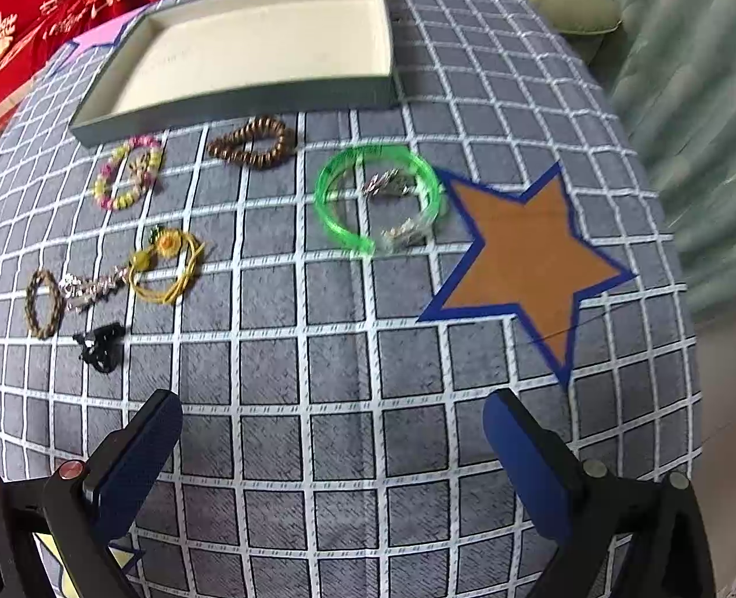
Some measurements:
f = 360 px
Depth-wise, of the point at x=298, y=42 and the shallow box at x=247, y=104, the nearer is the shallow box at x=247, y=104.
The black clip at x=100, y=345 lies at roughly 7.2in from the camera.
In this image, the depth of the point at x=586, y=425 is roughly 7.1in.
